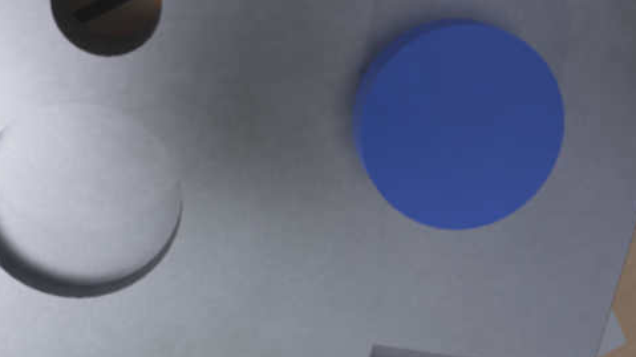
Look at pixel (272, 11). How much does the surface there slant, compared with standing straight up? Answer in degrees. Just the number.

90

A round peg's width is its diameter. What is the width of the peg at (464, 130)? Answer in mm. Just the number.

35

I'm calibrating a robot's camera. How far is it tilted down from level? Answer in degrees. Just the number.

72

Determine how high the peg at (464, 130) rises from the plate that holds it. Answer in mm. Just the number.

8

